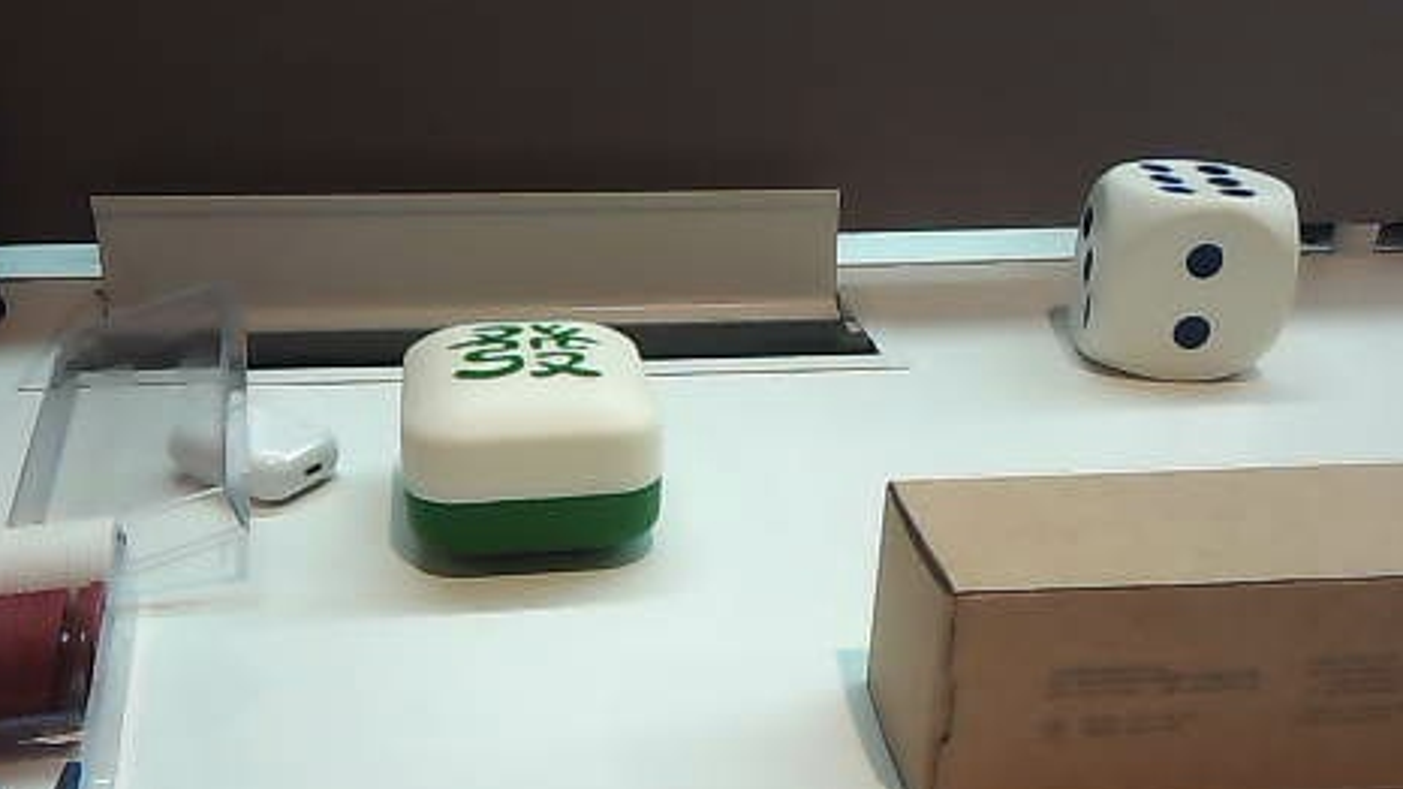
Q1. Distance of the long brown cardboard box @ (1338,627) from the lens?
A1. 13.4 in.

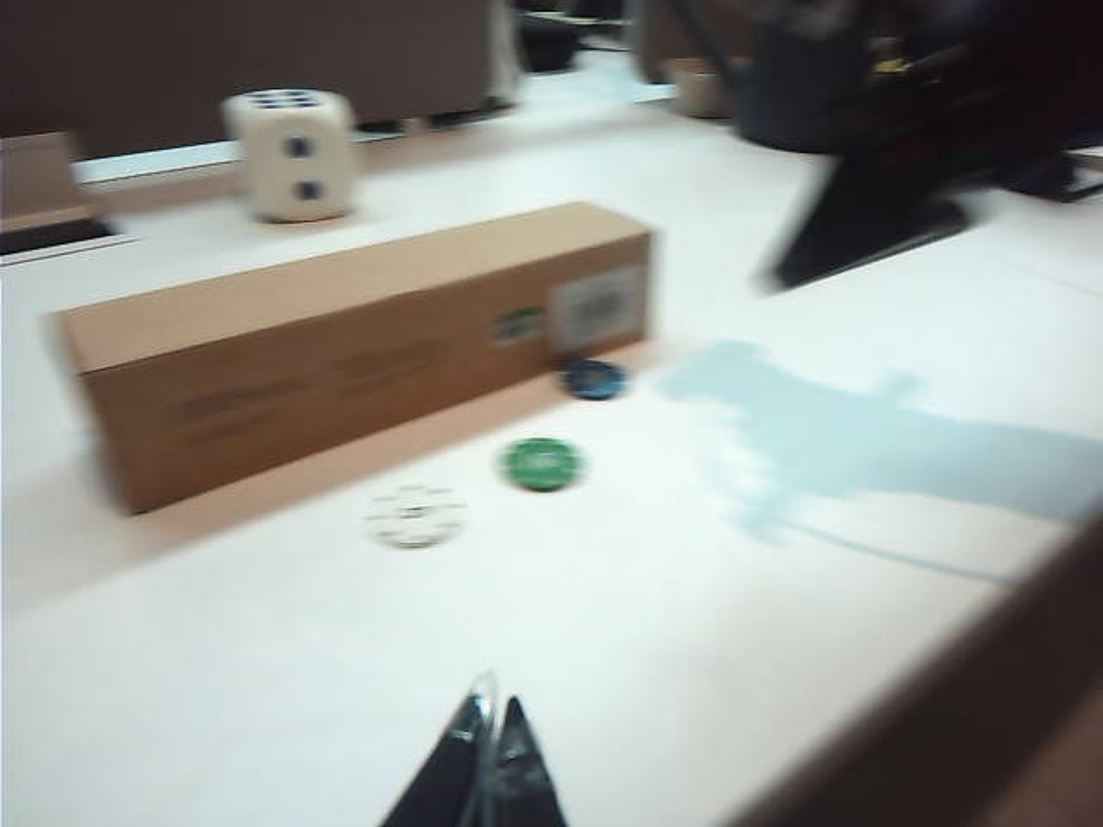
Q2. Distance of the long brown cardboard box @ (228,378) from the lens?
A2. 12.5 in.

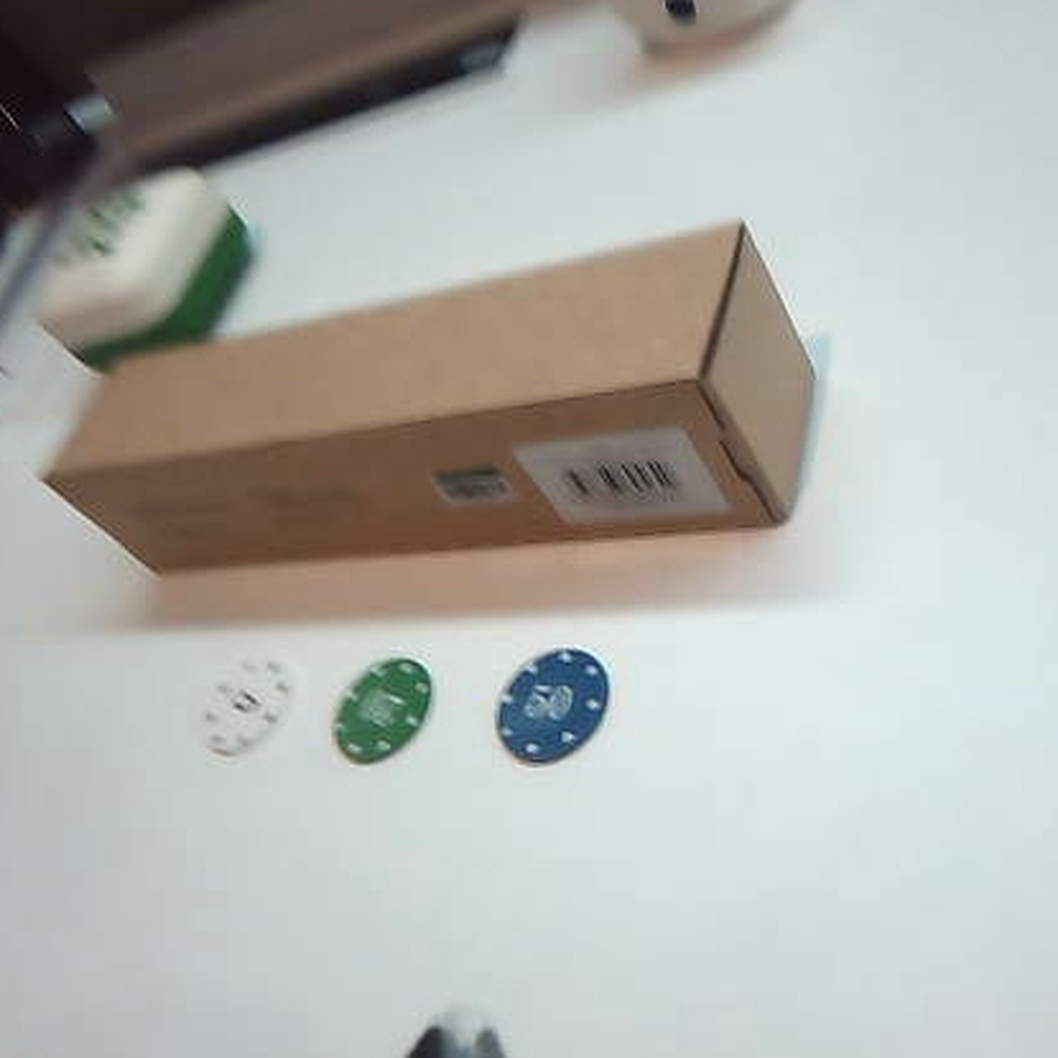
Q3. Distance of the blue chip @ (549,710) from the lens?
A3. 14.0 in.

